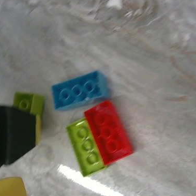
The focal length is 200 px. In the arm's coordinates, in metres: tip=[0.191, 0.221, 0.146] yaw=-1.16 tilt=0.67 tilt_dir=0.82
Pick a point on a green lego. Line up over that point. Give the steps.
Green lego: at (85, 148)
Going straight down, the gripper lands at: (161, 160)
Error right in the image ~ -0.087 m
Error up in the image ~ 0.013 m
Image right, in the arm's axes = (cos(yaw), sin(yaw)) = (cos(-1.16), sin(-1.16)) = (0.399, -0.917)
Image up, in the arm's axes = (-sin(yaw), cos(yaw)) = (0.917, 0.399)
Move = error right * image right + error up * image up = -0.087 * (0.399, -0.917) + 0.013 * (0.917, 0.399) = (-0.023, 0.085) m
Target = tip + move = (0.191, 0.221) + (-0.023, 0.085) = (0.168, 0.306) m
Distance to move = sqrt((-0.023)**2 + 0.085**2) = 0.088 m
Lined up already (within 0.02 m)? 0.088 >= 0.02, so no
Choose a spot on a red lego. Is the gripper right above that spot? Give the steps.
Red lego: at (108, 132)
Going straight down, the gripper lands at: (161, 160)
Error right in the image ~ -0.053 m
Error up in the image ~ 0.031 m
Image right, in the arm's axes = (cos(yaw), sin(yaw)) = (cos(-1.16), sin(-1.16)) = (0.399, -0.917)
Image up, in the arm's axes = (-sin(yaw), cos(yaw)) = (0.917, 0.399)
Move = error right * image right + error up * image up = -0.053 * (0.399, -0.917) + 0.031 * (0.917, 0.399) = (0.007, 0.061) m
Target = tip + move = (0.191, 0.221) + (0.007, 0.061) = (0.198, 0.282) m
Distance to move = sqrt(0.007**2 + 0.061**2) = 0.061 m
Lined up (within 0.02 m)? 0.061 >= 0.02, so no
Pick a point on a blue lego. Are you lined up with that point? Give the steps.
Blue lego: at (80, 90)
Going straight down, the gripper lands at: (161, 160)
Error right in the image ~ -0.089 m
Error up in the image ~ 0.081 m
Image right, in the arm's axes = (cos(yaw), sin(yaw)) = (cos(-1.16), sin(-1.16)) = (0.399, -0.917)
Image up, in the arm's axes = (-sin(yaw), cos(yaw)) = (0.917, 0.399)
Move = error right * image right + error up * image up = -0.089 * (0.399, -0.917) + 0.081 * (0.917, 0.399) = (0.039, 0.114) m
Target = tip + move = (0.191, 0.221) + (0.039, 0.114) = (0.230, 0.335) m
Distance to move = sqrt(0.039**2 + 0.114**2) = 0.120 m
Lined up (within 0.02 m)? 0.120 >= 0.02, so no
